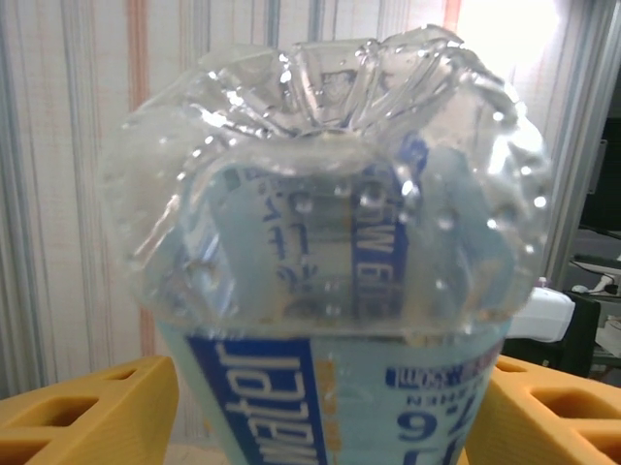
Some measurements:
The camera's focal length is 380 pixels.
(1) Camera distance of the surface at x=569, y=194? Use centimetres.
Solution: 68.7 cm
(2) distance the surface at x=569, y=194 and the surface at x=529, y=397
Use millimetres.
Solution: 768 mm
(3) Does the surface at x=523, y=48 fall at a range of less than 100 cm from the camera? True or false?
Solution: True
